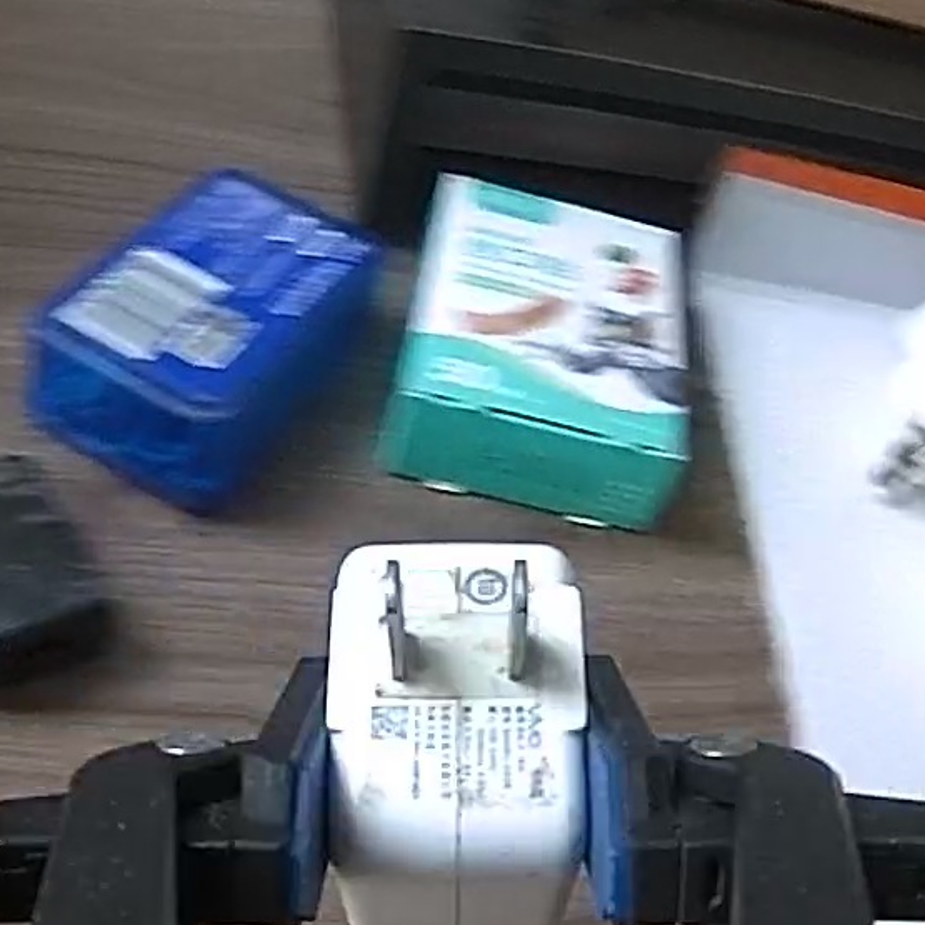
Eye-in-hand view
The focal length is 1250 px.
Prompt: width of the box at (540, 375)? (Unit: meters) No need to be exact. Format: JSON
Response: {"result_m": 0.07}

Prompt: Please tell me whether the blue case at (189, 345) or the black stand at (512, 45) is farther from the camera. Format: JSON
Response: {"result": "black stand"}

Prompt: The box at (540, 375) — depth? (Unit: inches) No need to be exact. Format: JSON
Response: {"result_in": 12}

